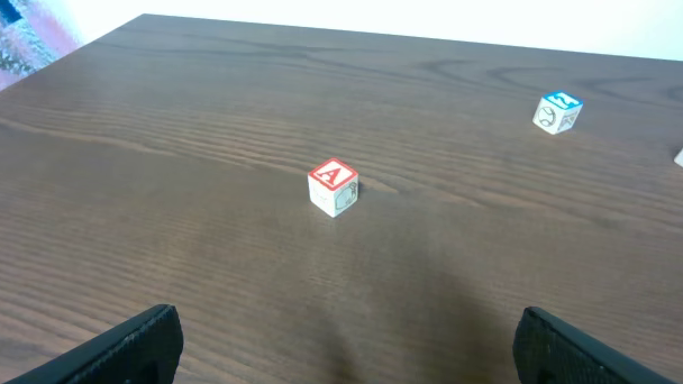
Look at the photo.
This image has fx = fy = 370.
* **camera range to pixel (126,236):** 28.8 centimeters
* **est. distance pixel (293,164) to pixel (319,272):** 12.4 centimeters
* **nearest pick (pixel (638,353), pixel (161,256)):** pixel (638,353)
* **pixel (433,334) depth value:** 22.7 centimeters
* **farther object (pixel (319,272) | pixel (488,66)):** pixel (488,66)
* **sensor-to-pixel (293,164) distance:** 34.8 centimeters
* **straight-line distance pixel (161,256) to pixel (433,334):** 20.3 centimeters
